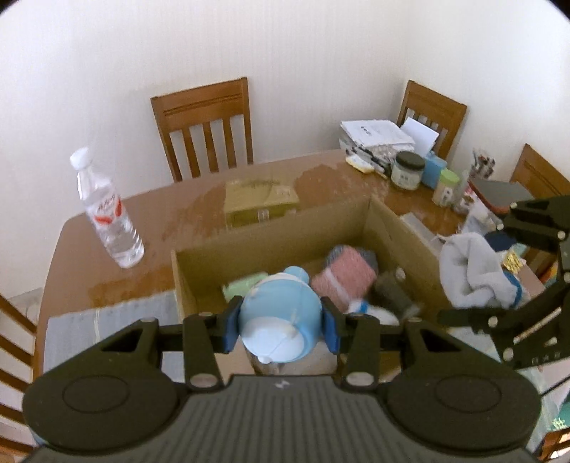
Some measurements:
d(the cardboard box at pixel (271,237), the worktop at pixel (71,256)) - 43 cm
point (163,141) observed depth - 90 cm
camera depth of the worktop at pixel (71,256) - 42 cm
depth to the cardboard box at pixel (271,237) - 34 cm
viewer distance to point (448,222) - 50 cm
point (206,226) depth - 49 cm
